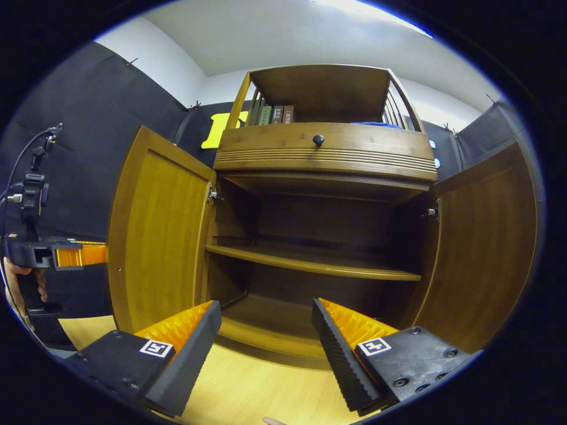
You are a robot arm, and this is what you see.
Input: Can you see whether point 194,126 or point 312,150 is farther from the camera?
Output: point 194,126
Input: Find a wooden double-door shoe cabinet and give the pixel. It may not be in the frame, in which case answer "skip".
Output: 322,160
